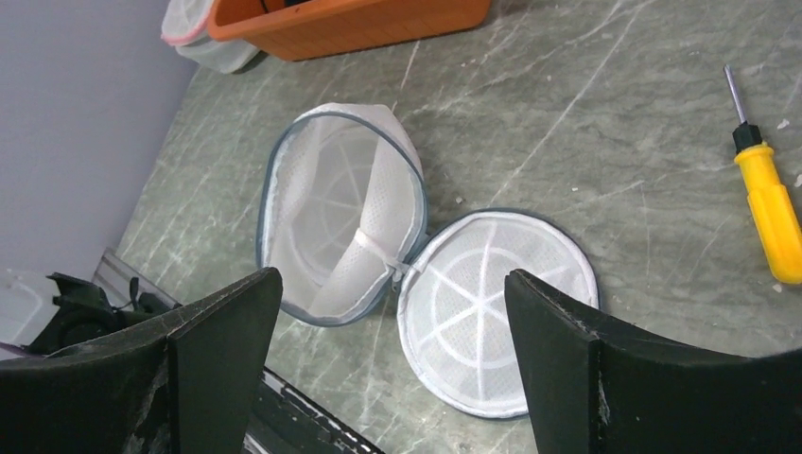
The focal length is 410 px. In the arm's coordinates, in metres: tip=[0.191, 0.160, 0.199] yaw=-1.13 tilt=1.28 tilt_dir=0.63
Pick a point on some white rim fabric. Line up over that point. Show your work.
White rim fabric: at (455, 335)
Spot straight below the gripper: (544, 328)
Offset right in the image: about -0.062 m
Offset up in the image: about -0.003 m
Image right, in the arm's axes = (cos(yaw), sin(yaw)) = (cos(-1.13), sin(-1.13)) = (0.427, -0.904)
Image up, in the arm's axes = (-sin(yaw), cos(yaw)) = (0.904, 0.427)
Move = offset right * image right + offset up * image up = -0.062 * (0.427, -0.904) + (-0.003) * (0.904, 0.427) = (-0.029, 0.055) m
Target = tip + move = (0.191, 0.160) + (-0.029, 0.055) = (0.162, 0.215) m
Length of the move = sqrt((-0.029)^2 + 0.055^2) = 0.062 m
Lined up to begin with (within 0.02 m)? 0.062 >= 0.02, so no
